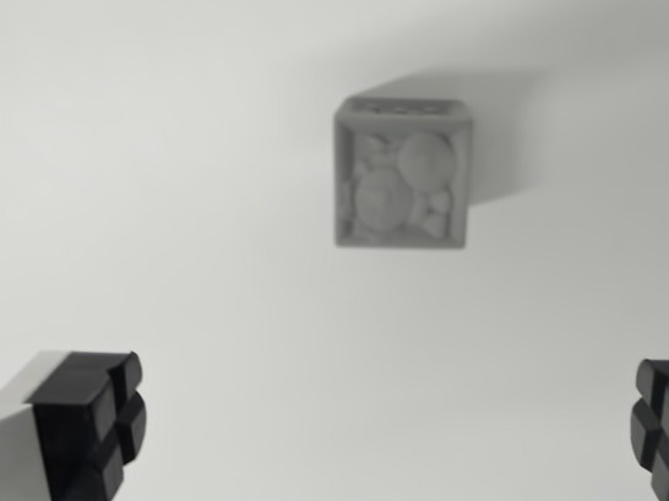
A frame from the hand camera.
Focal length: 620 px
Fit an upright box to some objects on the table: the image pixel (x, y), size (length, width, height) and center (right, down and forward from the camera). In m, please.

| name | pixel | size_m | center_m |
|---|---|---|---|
| gray toy block | [402, 167] | [0.054, 0.052, 0.052] | [0.029, -0.036, 0.263] |

